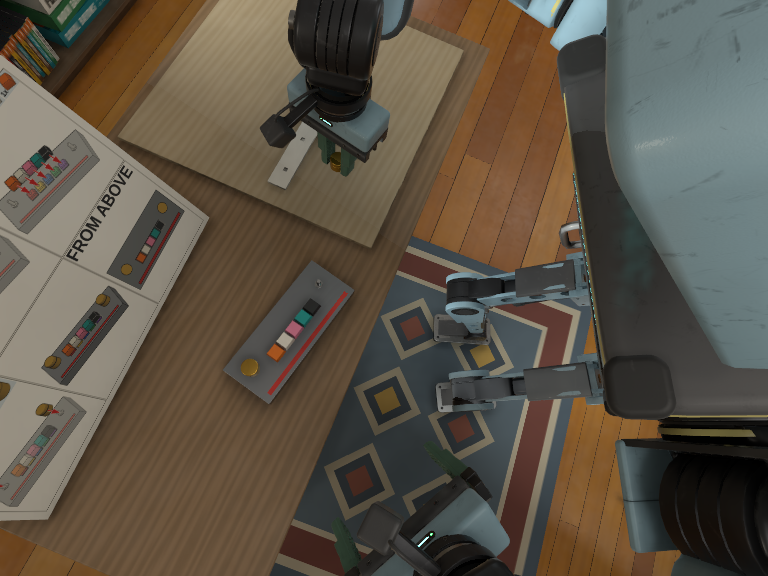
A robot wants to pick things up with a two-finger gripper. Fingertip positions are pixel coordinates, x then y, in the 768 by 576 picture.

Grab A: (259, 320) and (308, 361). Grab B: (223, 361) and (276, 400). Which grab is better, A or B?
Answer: A

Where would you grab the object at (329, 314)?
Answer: [[266, 311], [318, 349]]

